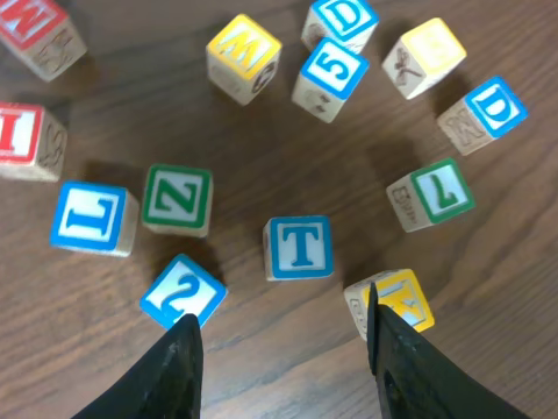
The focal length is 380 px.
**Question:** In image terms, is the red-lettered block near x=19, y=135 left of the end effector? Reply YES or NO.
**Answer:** YES

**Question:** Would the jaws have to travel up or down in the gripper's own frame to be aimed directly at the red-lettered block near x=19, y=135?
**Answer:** up

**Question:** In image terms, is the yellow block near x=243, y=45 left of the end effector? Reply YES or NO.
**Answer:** YES

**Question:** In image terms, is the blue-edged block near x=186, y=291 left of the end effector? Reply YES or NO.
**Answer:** YES

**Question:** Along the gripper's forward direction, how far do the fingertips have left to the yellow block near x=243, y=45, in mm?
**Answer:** 148

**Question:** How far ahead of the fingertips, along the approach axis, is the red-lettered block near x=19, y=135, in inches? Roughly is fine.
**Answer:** 4

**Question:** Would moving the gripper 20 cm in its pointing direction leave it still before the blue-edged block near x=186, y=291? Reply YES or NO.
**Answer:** NO

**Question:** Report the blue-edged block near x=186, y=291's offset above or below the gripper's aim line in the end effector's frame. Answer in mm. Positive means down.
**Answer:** 35

